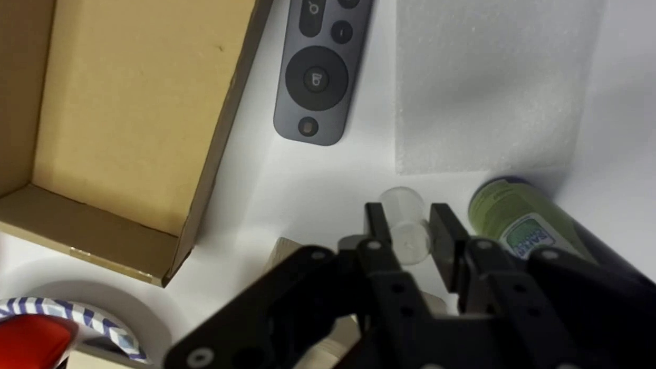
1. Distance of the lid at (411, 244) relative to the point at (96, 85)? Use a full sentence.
The 3D distance between the point at (96, 85) and the lid at (411, 244) comes to 21.6 centimeters.
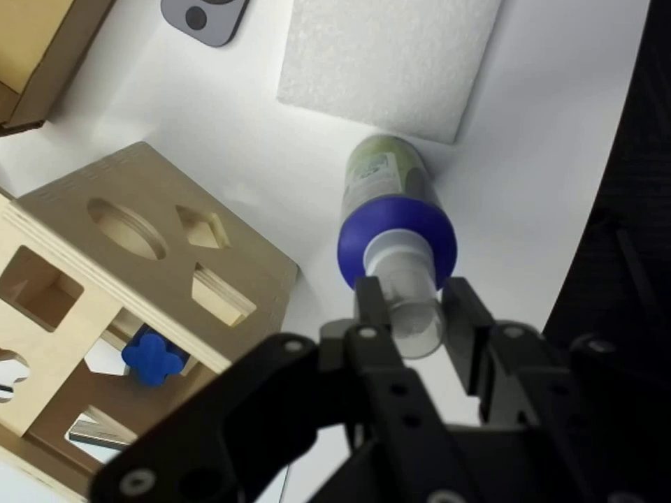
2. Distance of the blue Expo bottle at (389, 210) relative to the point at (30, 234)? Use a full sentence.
The 3D distance between the point at (30, 234) and the blue Expo bottle at (389, 210) comes to 15.5 centimeters.
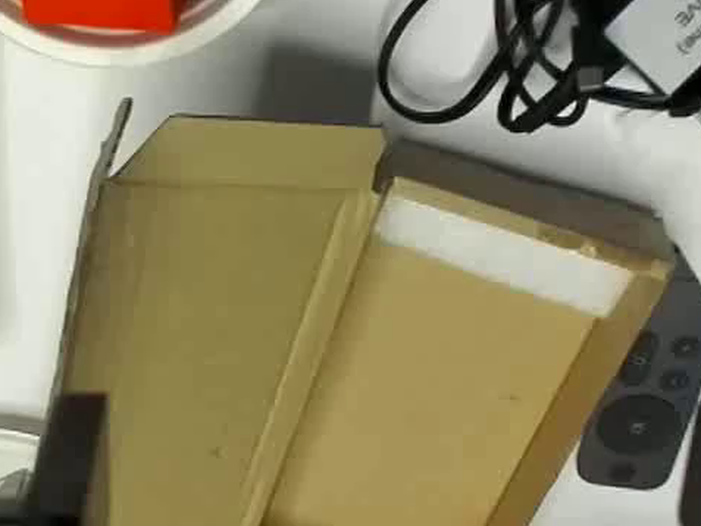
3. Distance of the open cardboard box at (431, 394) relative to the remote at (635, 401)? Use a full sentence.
The 3D distance between the remote at (635, 401) and the open cardboard box at (431, 394) comes to 9.7 centimeters.
